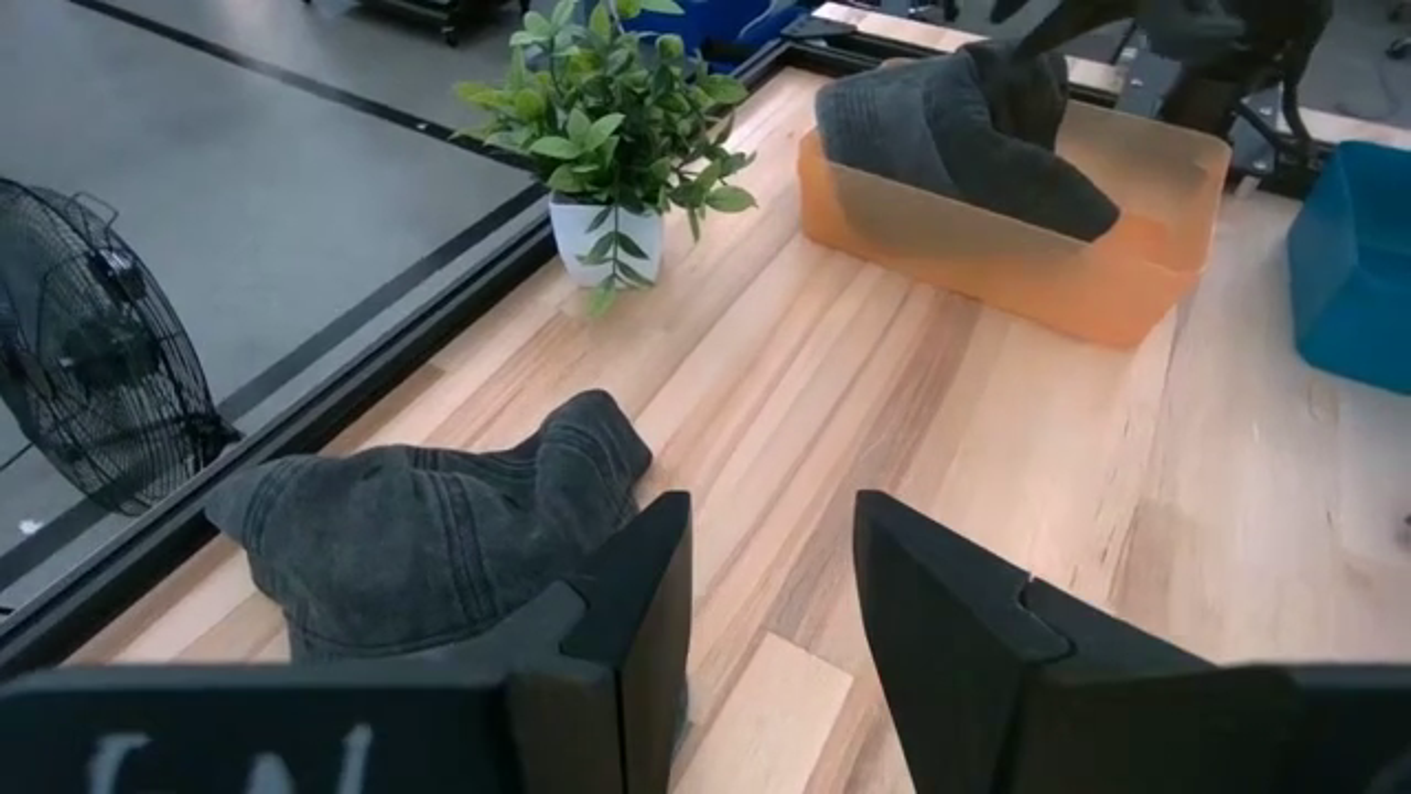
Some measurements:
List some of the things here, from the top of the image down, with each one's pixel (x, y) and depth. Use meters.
1. dark gray cap: [977, 124]; 0.415 m
2. potted green plant: [622, 129]; 0.397 m
3. orange plastic bin: [1167, 181]; 0.503 m
4. blue plastic bin: [1350, 241]; 0.410 m
5. black fan: [100, 371]; 1.164 m
6. dark gray cap: [393, 550]; 0.273 m

